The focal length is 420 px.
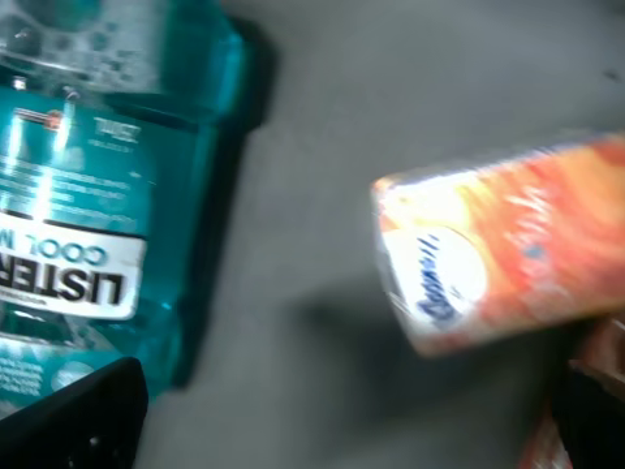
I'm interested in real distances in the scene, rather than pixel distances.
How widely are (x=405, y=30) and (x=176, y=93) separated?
0.075 meters

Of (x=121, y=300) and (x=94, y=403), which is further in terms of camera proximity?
(x=121, y=300)

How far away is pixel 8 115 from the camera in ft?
0.381

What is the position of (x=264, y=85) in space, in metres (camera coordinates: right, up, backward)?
(-0.015, 0.049, -0.142)

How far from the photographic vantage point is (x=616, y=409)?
71 millimetres

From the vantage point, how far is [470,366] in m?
0.149

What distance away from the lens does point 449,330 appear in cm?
12.6

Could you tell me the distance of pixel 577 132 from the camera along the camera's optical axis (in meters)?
0.134

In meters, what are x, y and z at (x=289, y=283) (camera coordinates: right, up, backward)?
(-0.008, -0.017, -0.151)

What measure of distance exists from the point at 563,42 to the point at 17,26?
15.6 cm

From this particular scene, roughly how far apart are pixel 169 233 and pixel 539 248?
10.9 centimetres

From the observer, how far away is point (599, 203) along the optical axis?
115 mm

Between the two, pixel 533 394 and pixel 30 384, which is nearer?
pixel 30 384

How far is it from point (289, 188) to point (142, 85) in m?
0.054

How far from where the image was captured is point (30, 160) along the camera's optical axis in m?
0.117

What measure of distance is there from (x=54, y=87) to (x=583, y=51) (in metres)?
0.157

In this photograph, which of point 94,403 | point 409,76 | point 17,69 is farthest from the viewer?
point 409,76

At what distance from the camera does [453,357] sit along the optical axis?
149mm

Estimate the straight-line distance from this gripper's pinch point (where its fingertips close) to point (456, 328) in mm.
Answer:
48

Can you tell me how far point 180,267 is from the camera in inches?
5.39

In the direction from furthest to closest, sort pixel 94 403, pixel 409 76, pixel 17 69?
pixel 409 76
pixel 17 69
pixel 94 403

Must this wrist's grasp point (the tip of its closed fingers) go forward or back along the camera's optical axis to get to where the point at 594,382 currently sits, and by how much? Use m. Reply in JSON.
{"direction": "back", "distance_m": 0.017}

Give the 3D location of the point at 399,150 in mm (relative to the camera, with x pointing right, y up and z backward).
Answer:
(29, 28, -141)

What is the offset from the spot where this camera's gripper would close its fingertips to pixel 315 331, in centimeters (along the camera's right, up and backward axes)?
(-0.5, -0.1, -5.8)

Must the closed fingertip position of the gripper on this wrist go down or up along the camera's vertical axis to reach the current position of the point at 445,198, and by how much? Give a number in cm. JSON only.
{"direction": "up", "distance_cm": 4.4}

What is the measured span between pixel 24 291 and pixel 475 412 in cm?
15.2

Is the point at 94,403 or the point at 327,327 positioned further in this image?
the point at 327,327
